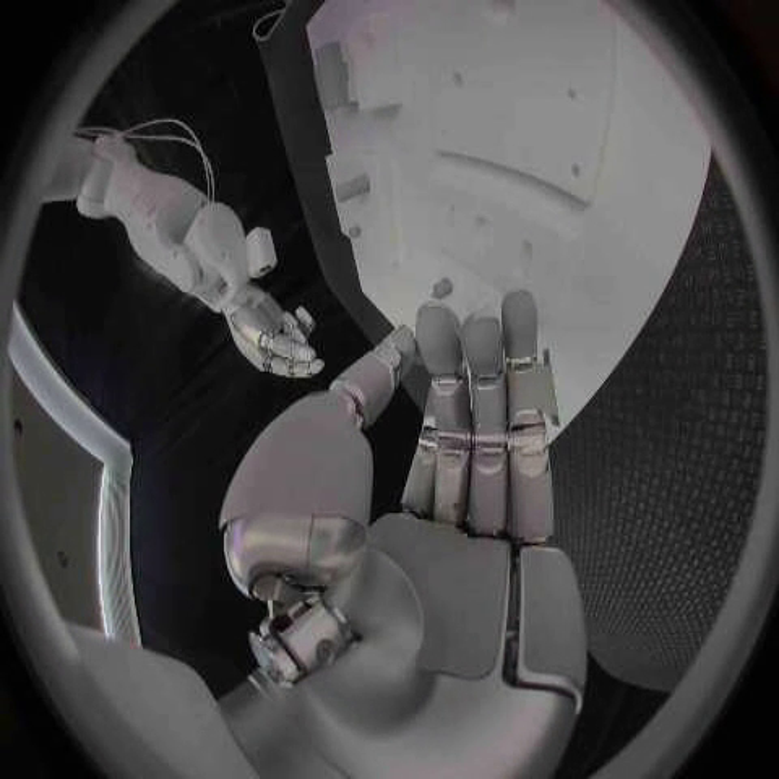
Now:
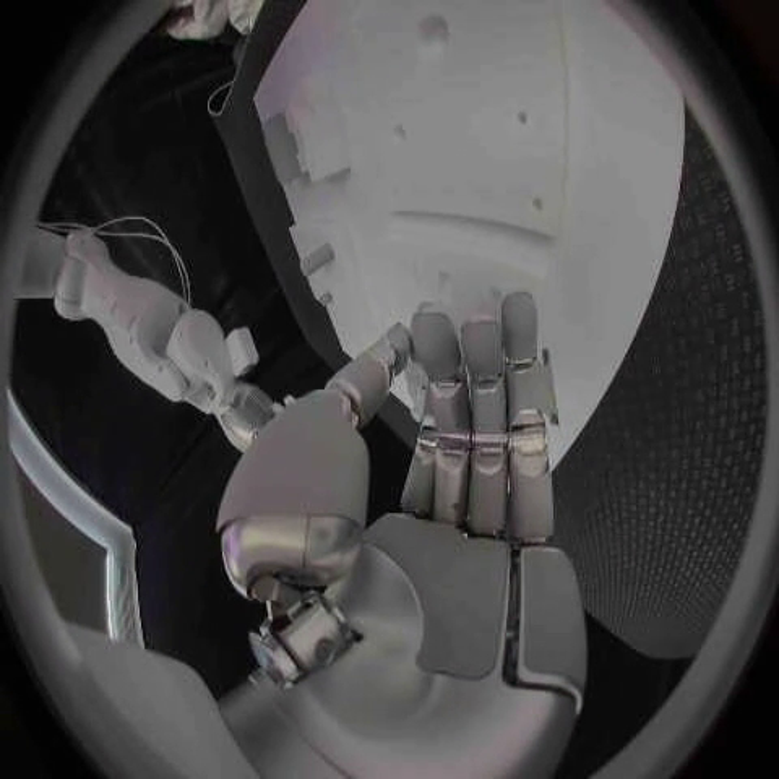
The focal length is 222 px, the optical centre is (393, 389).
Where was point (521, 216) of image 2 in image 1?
[560, 179]
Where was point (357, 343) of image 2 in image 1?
[380, 286]
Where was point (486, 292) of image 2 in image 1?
[518, 244]
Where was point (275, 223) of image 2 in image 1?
[309, 150]
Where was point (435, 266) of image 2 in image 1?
[472, 210]
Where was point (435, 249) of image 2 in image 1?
[475, 193]
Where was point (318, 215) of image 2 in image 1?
[360, 146]
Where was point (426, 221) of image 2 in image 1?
[469, 167]
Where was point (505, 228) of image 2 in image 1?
[544, 187]
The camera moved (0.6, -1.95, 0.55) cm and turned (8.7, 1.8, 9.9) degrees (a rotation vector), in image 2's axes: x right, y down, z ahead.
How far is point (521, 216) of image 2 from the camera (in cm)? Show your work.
Same point in image 1: (560, 179)
Lens distortion: too large to triangulate
Depth ≈ 7.8 cm
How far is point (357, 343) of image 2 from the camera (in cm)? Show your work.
Same point in image 1: (380, 286)
Lens distortion: too large to triangulate
Depth ≈ 34.4 cm
